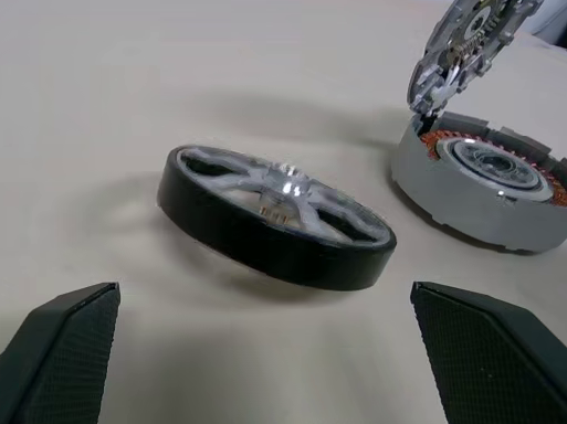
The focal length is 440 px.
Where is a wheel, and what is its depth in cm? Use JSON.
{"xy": [227, 201], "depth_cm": 12.4}
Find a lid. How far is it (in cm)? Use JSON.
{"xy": [480, 24], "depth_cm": 20.6}
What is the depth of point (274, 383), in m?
0.122
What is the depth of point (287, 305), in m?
0.149
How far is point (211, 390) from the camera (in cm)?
11.7
